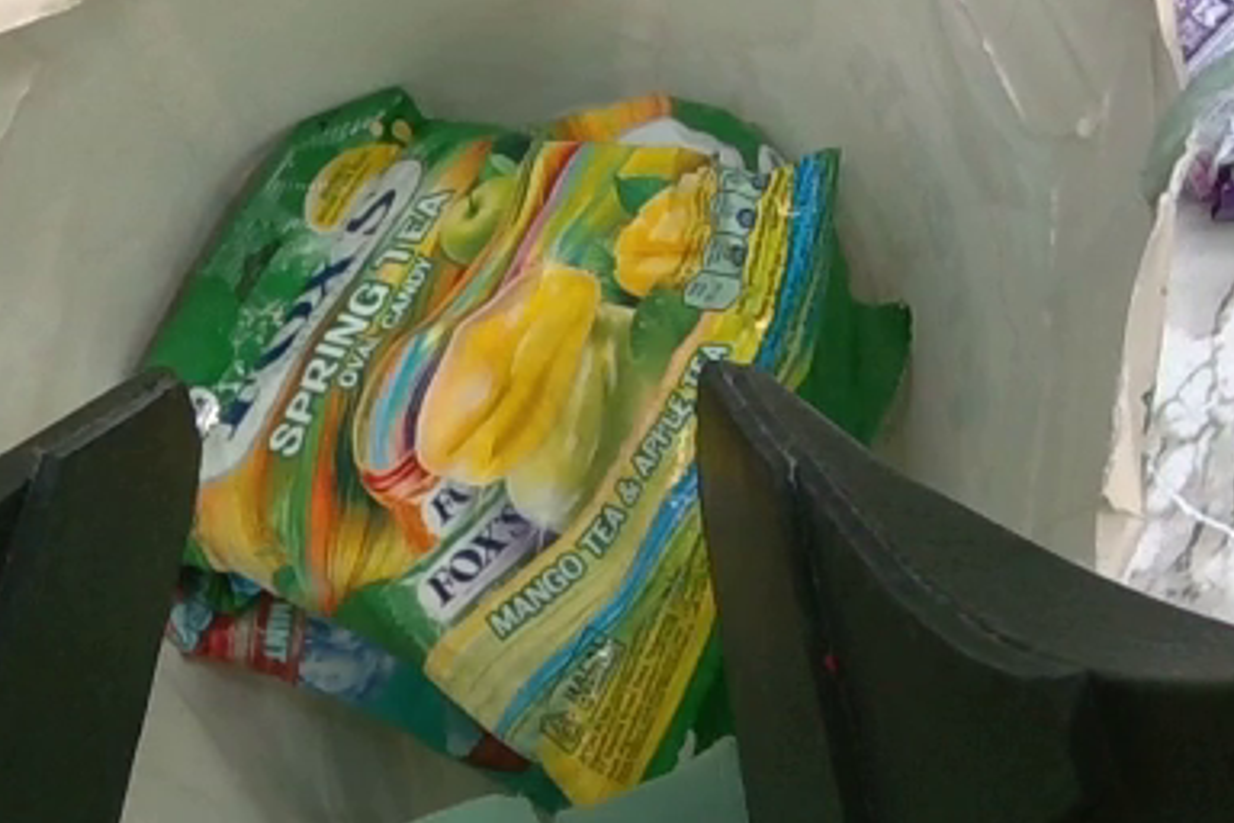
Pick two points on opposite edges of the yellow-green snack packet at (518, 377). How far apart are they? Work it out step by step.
True size ~ 13.6 cm
Edge pixels: (364, 635), (683, 103)
Size in pixels = sqrt((683 - 364)**2 + (635 - 103)**2) = 620 px
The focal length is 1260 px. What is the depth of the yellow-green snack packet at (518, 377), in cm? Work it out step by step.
Distance = focal length * true size / size in pixels = 1260 * 13.6 / 620 = 27.6 cm
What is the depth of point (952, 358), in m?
0.24
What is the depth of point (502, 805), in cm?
15.2
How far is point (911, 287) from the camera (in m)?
0.25
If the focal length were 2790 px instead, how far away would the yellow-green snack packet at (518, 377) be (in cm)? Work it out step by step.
Distance = focal length * true size / size in pixels = 2790 * 13.6 / 620 = 61.2 cm
